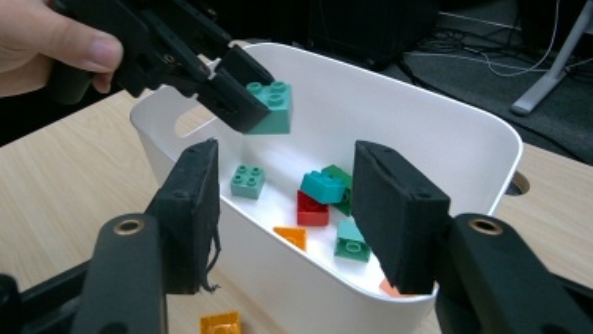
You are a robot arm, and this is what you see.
How wide is the teal brick at (247, 182) from the gripper's point of view (mm)? No need to be exact. Number only.
=> 33
